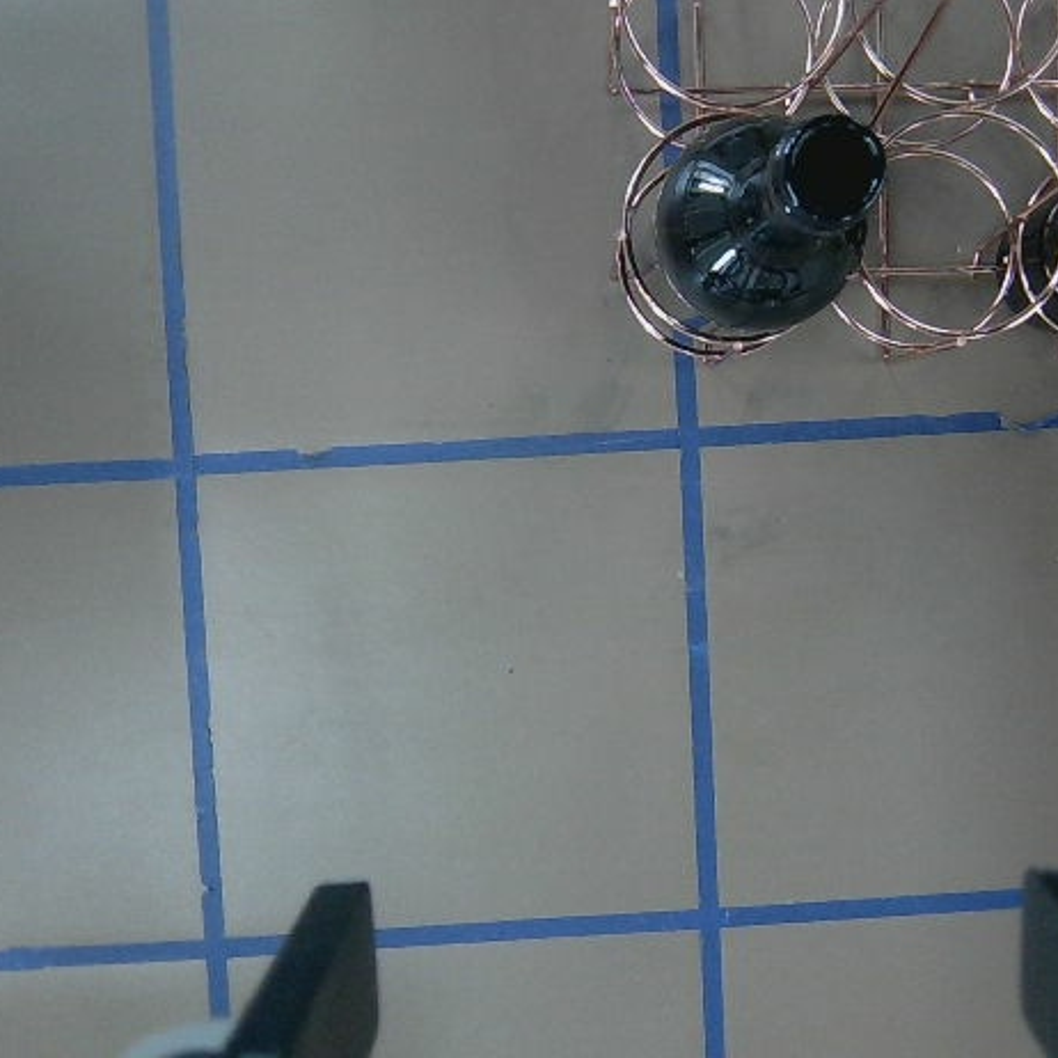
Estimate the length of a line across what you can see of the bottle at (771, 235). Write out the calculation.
True span ≈ 7.0 cm
Edges: (767, 117), (775, 332)
Apparent span = √((775 − 767)² + (332 − 117)²) = 215 px
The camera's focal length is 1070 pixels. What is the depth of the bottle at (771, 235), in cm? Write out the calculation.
Distance = focal length × true span / apparent span = 1070 × 7.0 / 215 = 34.8 cm
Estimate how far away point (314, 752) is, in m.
0.525
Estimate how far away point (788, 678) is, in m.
0.527
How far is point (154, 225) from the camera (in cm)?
51.1
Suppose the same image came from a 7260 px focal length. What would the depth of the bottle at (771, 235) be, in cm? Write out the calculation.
Distance = focal length × true span / apparent span = 7260 × 7.0 / 215 = 236.4 cm
